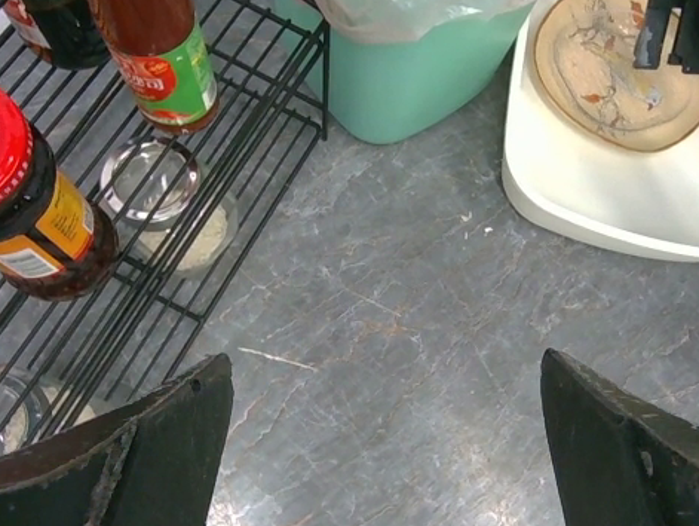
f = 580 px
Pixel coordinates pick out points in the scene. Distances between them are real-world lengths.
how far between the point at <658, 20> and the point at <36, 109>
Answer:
~559 millimeters.
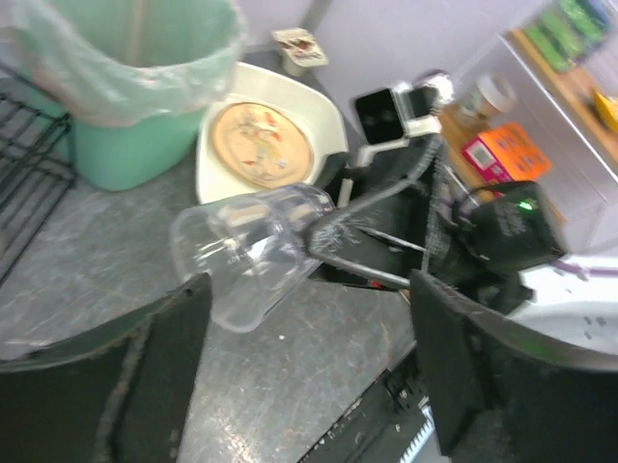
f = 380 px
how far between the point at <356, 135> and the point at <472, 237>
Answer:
~663 millimeters.
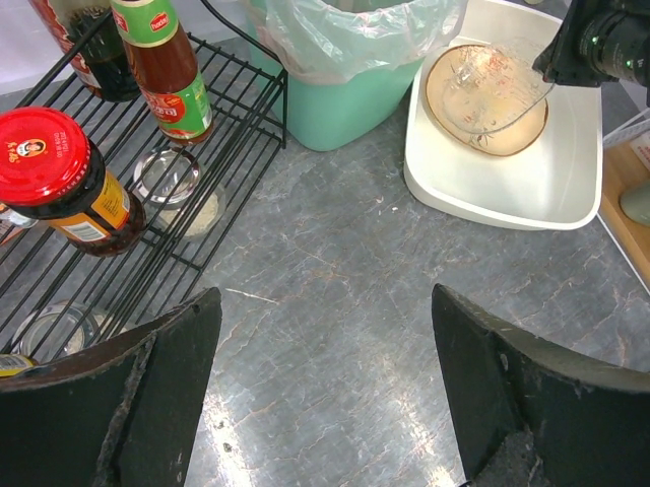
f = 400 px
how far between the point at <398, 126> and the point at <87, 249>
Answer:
~455 millimeters.
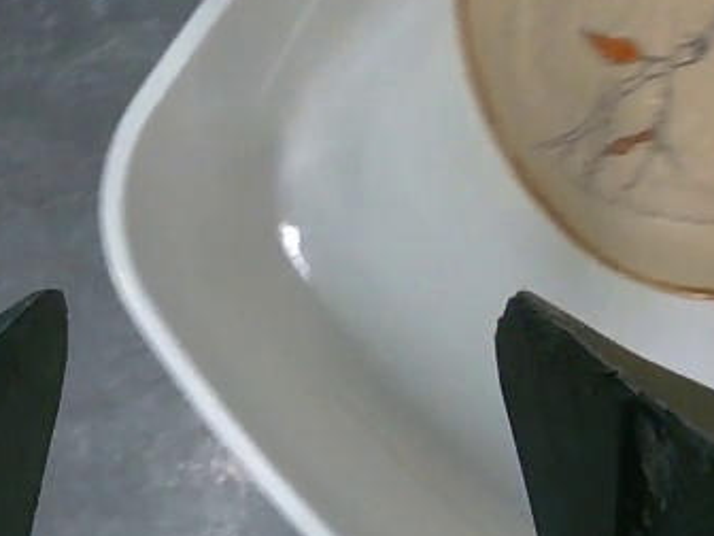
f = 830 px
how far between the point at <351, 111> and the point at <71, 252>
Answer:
~142 millimeters.
